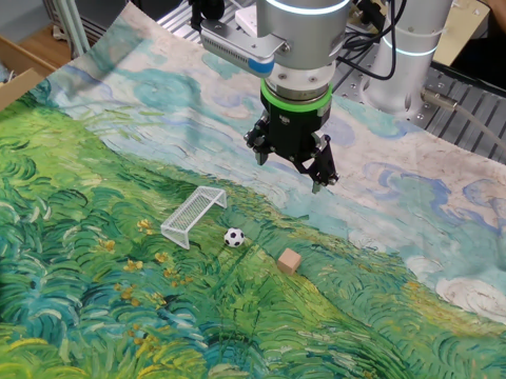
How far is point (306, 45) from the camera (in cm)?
49.7
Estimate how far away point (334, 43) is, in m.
0.514
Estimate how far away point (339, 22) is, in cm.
49.7
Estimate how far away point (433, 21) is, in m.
0.962
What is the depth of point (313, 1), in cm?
45.5
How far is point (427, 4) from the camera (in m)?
0.931
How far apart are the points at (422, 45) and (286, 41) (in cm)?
58.7
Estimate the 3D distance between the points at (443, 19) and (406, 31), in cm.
7.7
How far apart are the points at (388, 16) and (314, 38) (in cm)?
57.9
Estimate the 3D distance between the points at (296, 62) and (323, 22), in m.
0.053
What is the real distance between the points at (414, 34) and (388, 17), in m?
0.073
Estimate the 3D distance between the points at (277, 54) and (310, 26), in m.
0.049
